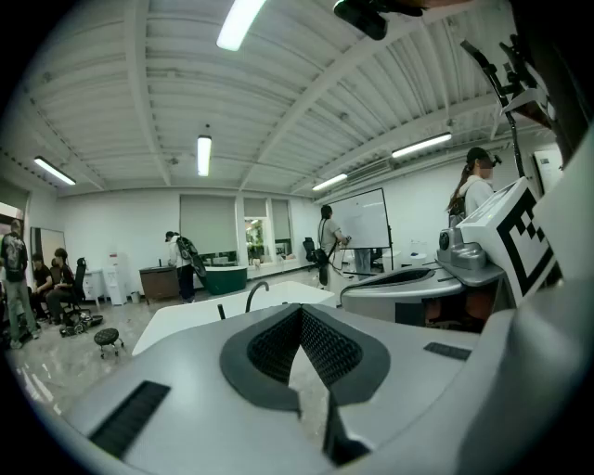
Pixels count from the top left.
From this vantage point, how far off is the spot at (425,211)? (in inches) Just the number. 111.6
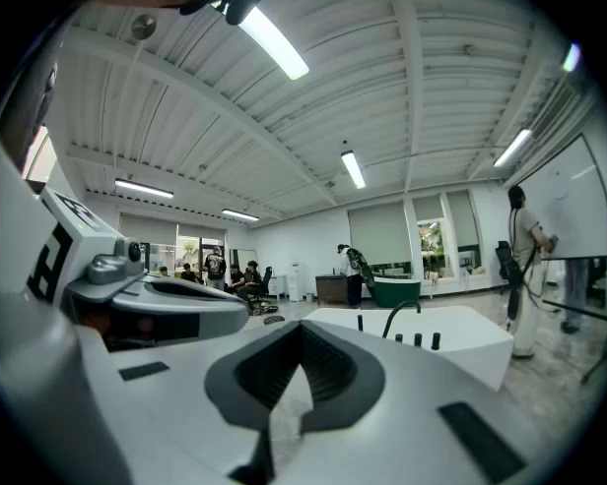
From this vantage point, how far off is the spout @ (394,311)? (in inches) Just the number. 23.7
